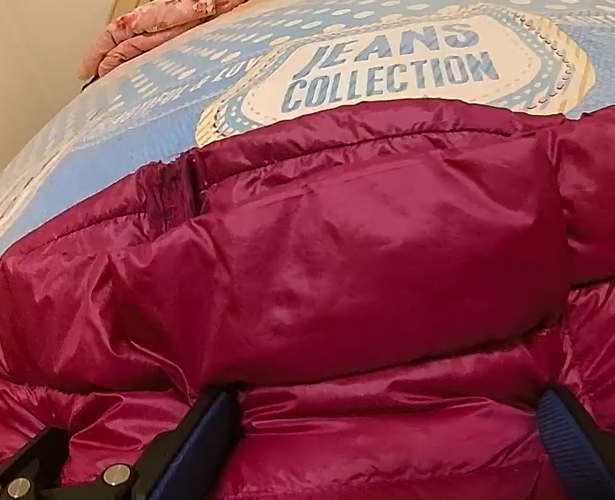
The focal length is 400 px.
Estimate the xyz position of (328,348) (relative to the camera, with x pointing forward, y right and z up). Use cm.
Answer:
(10.7, 0.6, -2.7)

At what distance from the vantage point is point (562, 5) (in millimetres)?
339

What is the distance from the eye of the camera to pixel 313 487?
89 mm

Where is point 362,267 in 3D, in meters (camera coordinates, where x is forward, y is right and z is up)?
(0.103, 0.014, -0.004)

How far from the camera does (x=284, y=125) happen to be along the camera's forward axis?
15.0 cm

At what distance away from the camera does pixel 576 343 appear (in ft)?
0.318

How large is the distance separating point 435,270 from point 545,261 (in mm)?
33

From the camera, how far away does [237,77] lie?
0.410 m

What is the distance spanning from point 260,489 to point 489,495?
0.195ft

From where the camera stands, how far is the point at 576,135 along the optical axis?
104 millimetres

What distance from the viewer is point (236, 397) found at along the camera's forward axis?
114mm

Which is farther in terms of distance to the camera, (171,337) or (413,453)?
(171,337)

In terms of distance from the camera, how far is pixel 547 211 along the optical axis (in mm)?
95

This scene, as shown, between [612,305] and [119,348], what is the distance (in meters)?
0.164

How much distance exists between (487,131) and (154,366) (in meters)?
0.141

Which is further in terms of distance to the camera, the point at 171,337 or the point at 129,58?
the point at 129,58

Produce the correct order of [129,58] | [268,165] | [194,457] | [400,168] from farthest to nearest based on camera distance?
[129,58]
[268,165]
[400,168]
[194,457]

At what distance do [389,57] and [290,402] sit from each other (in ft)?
1.000

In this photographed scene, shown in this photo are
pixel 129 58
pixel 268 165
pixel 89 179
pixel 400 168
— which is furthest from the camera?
pixel 129 58

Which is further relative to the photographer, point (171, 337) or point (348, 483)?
point (171, 337)

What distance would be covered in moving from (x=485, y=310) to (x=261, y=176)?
0.092 metres

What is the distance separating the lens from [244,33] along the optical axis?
0.609 meters

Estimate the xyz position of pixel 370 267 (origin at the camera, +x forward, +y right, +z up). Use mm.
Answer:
(102, 16, -5)
